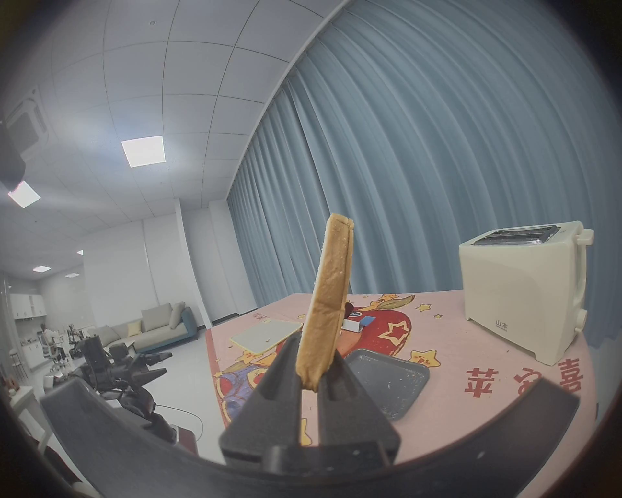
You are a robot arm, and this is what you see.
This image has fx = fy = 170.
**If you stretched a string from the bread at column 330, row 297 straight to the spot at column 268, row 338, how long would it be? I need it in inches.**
20.7 inches

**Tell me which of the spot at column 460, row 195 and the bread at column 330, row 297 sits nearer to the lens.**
the bread at column 330, row 297

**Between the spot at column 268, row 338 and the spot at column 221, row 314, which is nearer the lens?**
the spot at column 268, row 338

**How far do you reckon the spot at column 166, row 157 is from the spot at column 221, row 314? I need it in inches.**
123.3 inches

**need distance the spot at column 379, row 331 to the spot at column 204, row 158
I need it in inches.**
118.3 inches

